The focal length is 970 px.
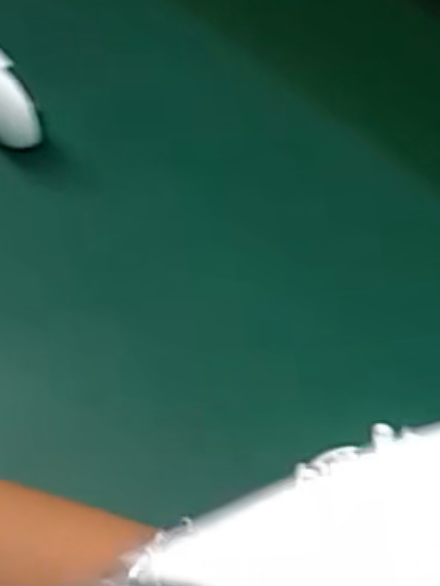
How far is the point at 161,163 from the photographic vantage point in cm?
70.3

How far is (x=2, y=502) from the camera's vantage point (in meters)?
0.432

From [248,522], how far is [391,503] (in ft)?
0.107

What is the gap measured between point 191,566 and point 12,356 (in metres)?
0.598

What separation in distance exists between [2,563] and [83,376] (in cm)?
36.8

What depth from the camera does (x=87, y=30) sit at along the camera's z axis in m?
0.837

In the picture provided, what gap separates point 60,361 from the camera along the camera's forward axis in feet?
2.574

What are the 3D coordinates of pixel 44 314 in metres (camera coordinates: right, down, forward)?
(-0.136, 0.019, 0.762)

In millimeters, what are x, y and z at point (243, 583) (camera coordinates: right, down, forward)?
(5, 62, 199)

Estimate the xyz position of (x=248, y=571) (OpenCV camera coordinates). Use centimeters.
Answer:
(0.6, 6.0, 20.2)

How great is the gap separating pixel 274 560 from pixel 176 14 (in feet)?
2.256

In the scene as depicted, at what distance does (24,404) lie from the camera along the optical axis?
0.807m

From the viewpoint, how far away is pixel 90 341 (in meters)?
0.782

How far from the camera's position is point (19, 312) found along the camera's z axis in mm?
763

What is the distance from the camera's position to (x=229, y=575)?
202 millimetres

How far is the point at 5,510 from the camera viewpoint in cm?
43.2
